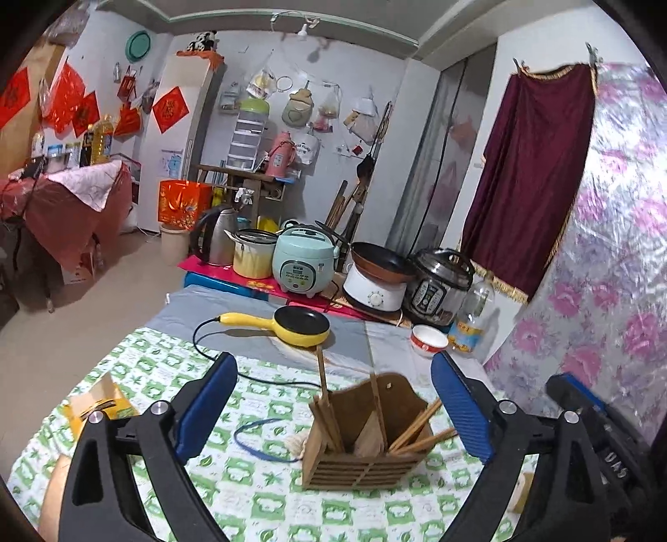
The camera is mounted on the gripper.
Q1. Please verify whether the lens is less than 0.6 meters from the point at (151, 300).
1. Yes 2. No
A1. 2

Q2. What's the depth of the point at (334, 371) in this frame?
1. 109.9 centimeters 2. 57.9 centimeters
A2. 2

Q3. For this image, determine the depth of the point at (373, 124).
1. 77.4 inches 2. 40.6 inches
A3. 1

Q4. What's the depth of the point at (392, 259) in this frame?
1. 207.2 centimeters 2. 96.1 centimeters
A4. 2

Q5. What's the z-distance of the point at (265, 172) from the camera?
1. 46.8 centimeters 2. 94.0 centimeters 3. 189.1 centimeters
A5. 3

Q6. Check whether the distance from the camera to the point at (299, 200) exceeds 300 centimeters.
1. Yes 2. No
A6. 2

